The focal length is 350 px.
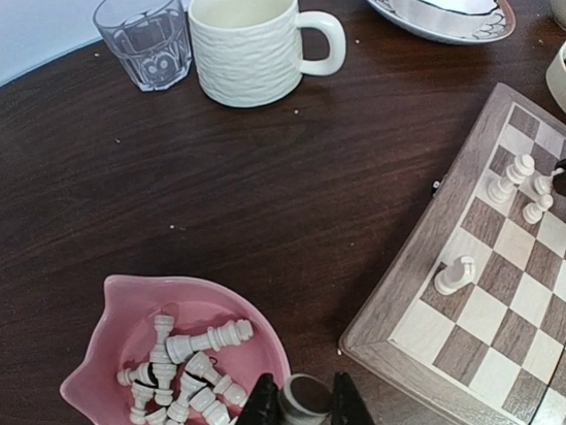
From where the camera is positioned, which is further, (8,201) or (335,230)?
(8,201)

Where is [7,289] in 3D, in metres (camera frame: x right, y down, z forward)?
(-0.248, 0.069, 0.240)

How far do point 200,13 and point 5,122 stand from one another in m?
0.288

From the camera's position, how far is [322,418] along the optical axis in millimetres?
83

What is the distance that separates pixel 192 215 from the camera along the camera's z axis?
0.261 m

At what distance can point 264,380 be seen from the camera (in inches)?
3.41

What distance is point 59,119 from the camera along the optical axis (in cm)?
31.7

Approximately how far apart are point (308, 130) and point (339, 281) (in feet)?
0.428

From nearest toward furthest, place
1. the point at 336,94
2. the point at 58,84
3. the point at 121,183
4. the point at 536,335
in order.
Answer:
the point at 536,335, the point at 121,183, the point at 336,94, the point at 58,84

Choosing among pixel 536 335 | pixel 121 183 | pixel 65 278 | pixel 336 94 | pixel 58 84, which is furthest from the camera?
pixel 58 84

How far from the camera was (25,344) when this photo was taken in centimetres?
22.1

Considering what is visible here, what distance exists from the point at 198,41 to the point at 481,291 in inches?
11.00

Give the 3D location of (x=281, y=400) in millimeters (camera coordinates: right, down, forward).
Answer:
(-1, 51, 86)

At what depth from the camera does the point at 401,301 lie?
0.665ft

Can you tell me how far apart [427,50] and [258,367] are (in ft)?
1.153

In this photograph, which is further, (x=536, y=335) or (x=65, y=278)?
(x=65, y=278)

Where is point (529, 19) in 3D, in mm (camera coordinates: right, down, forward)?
(365, -291, 371)

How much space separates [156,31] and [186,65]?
0.060m

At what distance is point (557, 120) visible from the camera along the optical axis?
0.258 meters

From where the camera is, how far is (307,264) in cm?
24.1

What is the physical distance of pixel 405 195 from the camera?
259 millimetres

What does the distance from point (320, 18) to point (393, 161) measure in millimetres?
132

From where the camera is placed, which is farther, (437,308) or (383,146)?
(383,146)
